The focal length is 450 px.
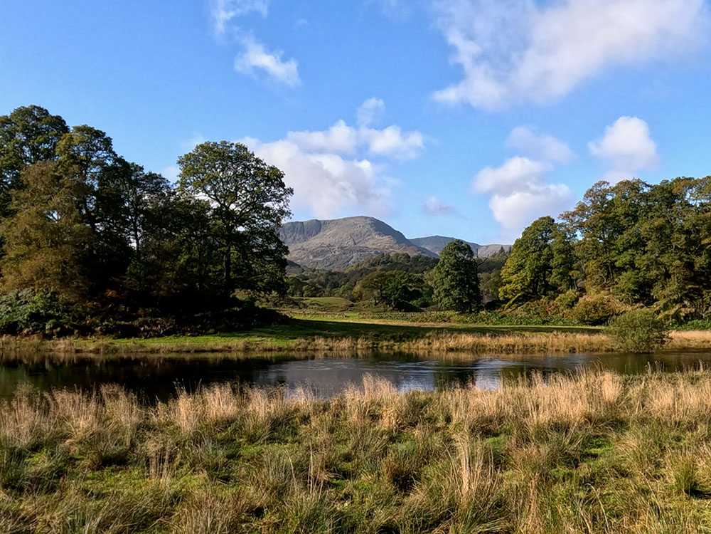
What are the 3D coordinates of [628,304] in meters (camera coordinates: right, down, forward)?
(31.97, 4.38, 52.88)

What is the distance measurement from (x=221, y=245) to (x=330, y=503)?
34.7 m

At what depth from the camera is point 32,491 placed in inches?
235

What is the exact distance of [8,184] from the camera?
36906 millimetres

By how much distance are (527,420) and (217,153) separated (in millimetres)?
35133

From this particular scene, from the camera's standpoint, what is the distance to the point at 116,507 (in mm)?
5062

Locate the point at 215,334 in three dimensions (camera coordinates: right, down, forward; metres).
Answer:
(-10.24, 4.98, 33.06)

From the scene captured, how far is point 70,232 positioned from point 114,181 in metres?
6.44

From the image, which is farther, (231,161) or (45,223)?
(231,161)

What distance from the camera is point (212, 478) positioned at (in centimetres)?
650

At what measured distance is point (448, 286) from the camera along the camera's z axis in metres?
64.6

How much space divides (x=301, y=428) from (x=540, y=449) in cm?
472

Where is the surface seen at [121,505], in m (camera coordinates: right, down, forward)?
(-2.67, 2.72, 5.14)

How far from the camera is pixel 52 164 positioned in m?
31.5

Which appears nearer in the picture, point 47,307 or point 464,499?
point 464,499

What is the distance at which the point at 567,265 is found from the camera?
64438 millimetres

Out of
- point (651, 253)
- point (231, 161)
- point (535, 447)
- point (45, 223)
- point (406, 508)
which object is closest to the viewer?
point (406, 508)

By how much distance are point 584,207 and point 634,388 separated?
57413 mm

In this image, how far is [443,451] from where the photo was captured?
7.23 m

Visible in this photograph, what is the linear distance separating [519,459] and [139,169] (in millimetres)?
38754

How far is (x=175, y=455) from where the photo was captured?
295 inches

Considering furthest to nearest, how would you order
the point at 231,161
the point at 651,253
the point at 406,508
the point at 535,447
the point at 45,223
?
1. the point at 651,253
2. the point at 231,161
3. the point at 45,223
4. the point at 535,447
5. the point at 406,508

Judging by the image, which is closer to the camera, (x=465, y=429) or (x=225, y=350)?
(x=465, y=429)
